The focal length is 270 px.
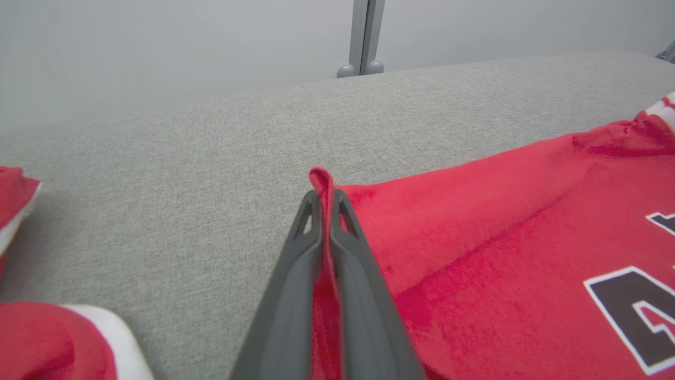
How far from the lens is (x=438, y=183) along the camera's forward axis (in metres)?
0.17

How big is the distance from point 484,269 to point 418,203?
4.8 cm

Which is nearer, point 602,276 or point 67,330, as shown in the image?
point 67,330

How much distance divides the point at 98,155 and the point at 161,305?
153 mm

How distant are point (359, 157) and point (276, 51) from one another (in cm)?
41.6

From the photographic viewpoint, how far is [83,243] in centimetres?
14.9

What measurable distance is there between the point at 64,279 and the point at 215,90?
475mm

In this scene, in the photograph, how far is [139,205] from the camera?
0.17m

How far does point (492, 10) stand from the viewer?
56.6 centimetres

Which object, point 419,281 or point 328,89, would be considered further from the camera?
point 328,89

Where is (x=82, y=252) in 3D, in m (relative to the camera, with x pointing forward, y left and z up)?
(0.146, 0.143, -0.035)

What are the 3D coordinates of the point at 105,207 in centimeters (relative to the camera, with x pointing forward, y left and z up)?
(16.7, 14.8, -1.1)

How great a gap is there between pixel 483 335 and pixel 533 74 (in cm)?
30.9

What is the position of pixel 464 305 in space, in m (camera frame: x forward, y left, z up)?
(0.133, -0.061, -0.056)

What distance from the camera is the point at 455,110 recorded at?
0.24 metres

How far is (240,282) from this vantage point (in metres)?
0.14

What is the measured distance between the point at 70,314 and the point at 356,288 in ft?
0.41

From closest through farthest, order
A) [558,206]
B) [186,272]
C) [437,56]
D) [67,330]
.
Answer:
1. [67,330]
2. [186,272]
3. [558,206]
4. [437,56]

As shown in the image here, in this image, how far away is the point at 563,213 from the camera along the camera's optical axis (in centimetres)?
17.0

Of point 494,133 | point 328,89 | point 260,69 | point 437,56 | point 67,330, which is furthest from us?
point 437,56

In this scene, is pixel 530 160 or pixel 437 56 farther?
pixel 437 56

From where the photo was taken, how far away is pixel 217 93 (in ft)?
1.76

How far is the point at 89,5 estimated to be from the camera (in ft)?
1.23
